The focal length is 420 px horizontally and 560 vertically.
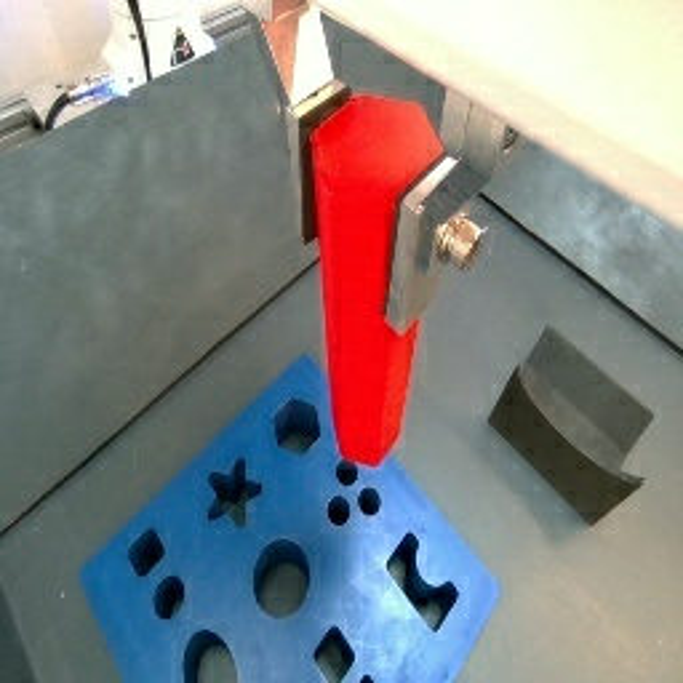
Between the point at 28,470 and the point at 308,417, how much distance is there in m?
0.251

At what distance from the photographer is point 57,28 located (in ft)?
2.357

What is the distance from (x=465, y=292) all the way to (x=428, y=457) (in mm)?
185

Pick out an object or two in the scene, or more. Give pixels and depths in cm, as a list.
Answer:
- blue holed block (372,569): 31.8 cm

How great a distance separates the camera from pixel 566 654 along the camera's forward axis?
34.1 cm

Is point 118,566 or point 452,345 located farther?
point 452,345

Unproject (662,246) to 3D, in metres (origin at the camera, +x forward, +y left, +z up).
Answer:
(0.577, -0.459, 0.102)

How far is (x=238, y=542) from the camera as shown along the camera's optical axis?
12.69 inches

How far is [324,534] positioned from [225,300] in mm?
229

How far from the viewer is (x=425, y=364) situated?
1.538 feet

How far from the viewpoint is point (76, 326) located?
0.382 m

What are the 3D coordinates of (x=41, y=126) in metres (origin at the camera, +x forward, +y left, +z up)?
(0.652, 0.461, 0.258)

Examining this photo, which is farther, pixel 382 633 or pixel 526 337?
pixel 526 337

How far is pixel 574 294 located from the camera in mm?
528

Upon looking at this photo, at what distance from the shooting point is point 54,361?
1.227 ft

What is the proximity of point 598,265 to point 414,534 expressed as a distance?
412 millimetres

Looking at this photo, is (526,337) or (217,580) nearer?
(217,580)

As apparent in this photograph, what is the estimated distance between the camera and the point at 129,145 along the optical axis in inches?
15.73
